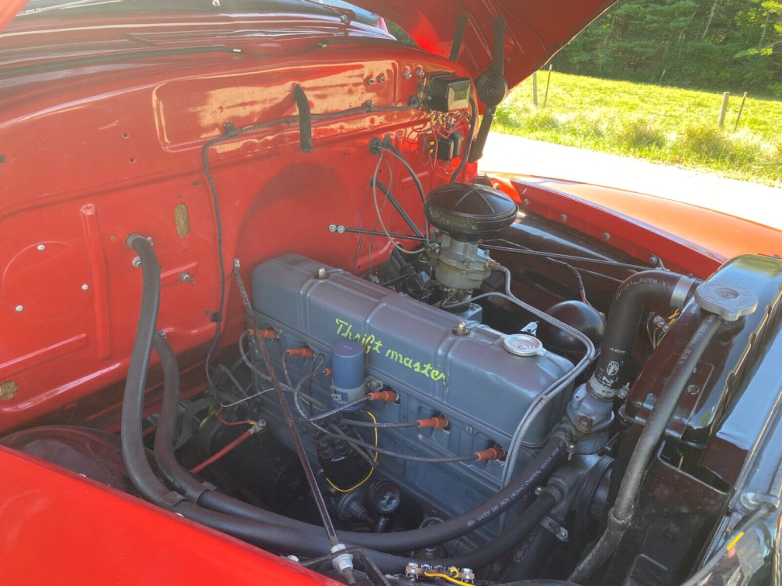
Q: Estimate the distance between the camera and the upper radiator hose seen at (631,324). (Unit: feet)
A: About 4.1 ft.
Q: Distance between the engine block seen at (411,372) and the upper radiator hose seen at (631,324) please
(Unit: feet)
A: About 1.2 ft.
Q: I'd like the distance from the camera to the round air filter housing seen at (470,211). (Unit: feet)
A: About 4.8 ft.
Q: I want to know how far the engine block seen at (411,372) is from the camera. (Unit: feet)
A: About 4.2 ft.
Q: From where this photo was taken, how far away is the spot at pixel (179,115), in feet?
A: About 4.1 ft.
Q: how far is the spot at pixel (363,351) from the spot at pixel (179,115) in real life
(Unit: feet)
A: About 1.5 ft.
